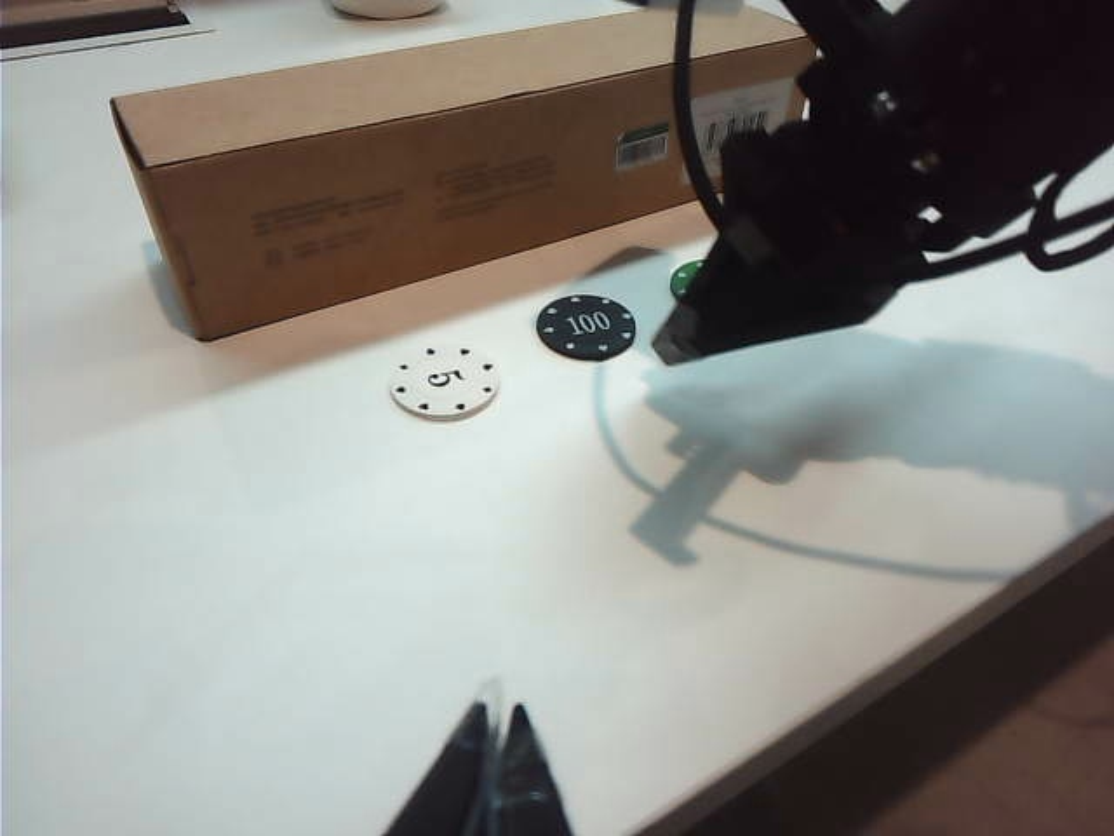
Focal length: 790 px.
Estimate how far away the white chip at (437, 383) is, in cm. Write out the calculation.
Physical size ≈ 3.8 cm
Edges: (390, 383), (498, 383)
Apparent size = 498 - 390 = 108 px
Distance = focal length · physical size / apparent size = 790 · 3.8 / 108 = 27.8 cm
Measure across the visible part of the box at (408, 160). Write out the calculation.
Physical size ≈ 8.8 cm
Edges: (391, 53), (428, 275)
Apparent size = √((428 - 391)² + (275 - 53)²) = 225 px
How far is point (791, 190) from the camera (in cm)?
18.9
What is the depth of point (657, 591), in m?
0.22
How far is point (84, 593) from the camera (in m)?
0.21
